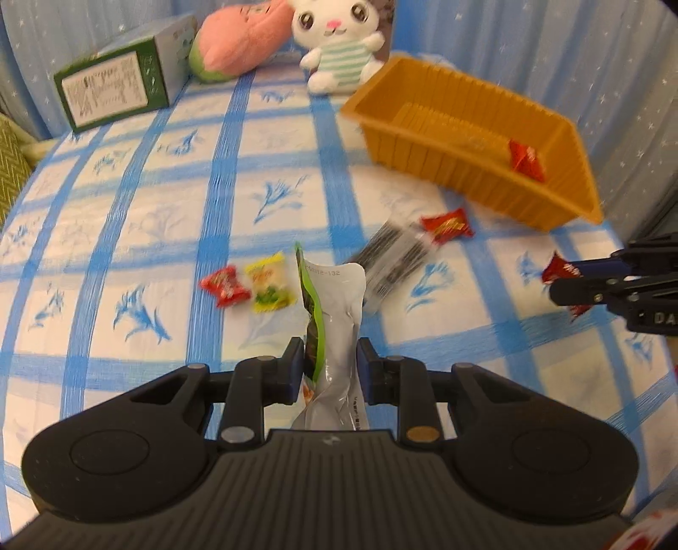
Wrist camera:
is the camera less than 130 mm away from the spot at pixel (521, 100)
Answer in JSON.

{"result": false}

Depth check: which is nearer the camera, the blue-checked tablecloth at (148, 220) or the silver-and-green foil pouch at (337, 313)? Answer in JSON.

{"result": "silver-and-green foil pouch"}

distance camera the spot at pixel (512, 228)
[millimeters] Answer in JSON.

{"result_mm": 283}

How much greater is the camera distance to the spot at pixel (202, 112) than to the spot at pixel (484, 217) in millimeters? Answer in JSON.

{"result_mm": 98}

In this image, which is closer: the spot at pixel (145, 373) or the spot at pixel (518, 132)? Answer in JSON.

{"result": "spot at pixel (145, 373)"}

Based on this photo, what's the distance between the blue-checked tablecloth at (148, 220) and the spot at pixel (512, 228) in millimeters? Answer in JSON.

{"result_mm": 363}

What is the distance between the camera and the spot at pixel (308, 125) in millimeters? Answer in JSON.

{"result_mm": 362}

